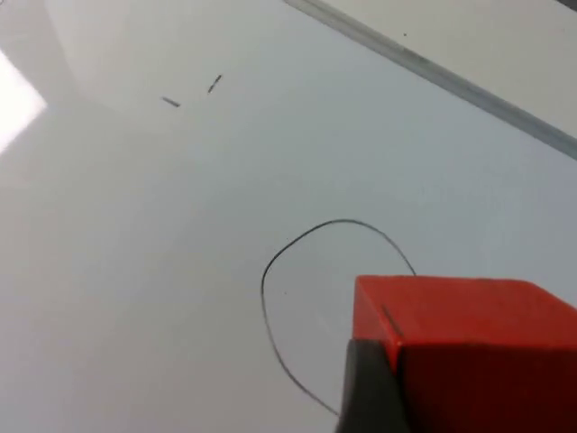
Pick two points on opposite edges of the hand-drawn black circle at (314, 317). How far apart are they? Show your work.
True size ≈ 11.2 cm
Edge pixels: (286, 372), (365, 223)
Apparent size = √((365 − 286)² + (372 − 223)²) = 169 px
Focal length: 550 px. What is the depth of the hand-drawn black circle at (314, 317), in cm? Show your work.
Distance from the camera = focal length × true size ÷ apparent size = 550 × 11.2 ÷ 169 = 36.4 cm
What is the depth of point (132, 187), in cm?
36.4
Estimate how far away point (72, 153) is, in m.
0.368
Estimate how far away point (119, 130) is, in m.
0.378
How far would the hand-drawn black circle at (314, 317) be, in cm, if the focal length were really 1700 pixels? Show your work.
Distance from the camera = focal length × true size ÷ apparent size = 1700 × 11.2 ÷ 169 = 112.7 cm
